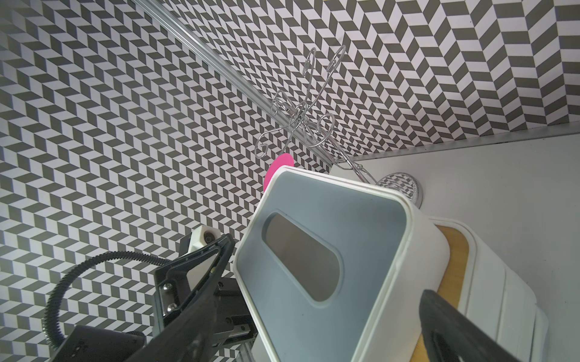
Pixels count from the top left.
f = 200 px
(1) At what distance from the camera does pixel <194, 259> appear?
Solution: 0.188 m.
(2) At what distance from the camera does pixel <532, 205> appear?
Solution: 0.319 m.
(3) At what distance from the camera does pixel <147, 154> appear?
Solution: 0.559 m.
